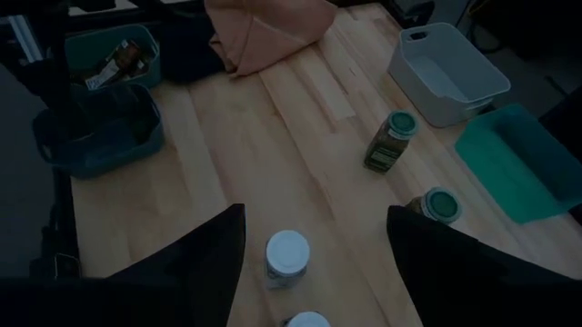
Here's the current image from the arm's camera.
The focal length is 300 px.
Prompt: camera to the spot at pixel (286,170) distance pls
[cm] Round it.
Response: 48 centimetres

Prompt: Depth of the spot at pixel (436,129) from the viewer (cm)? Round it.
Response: 56 centimetres

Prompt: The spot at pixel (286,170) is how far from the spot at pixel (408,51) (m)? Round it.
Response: 0.38 metres

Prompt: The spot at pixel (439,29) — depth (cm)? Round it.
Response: 61 centimetres

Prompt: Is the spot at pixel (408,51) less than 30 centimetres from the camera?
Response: No

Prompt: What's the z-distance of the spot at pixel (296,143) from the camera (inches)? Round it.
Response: 20 inches

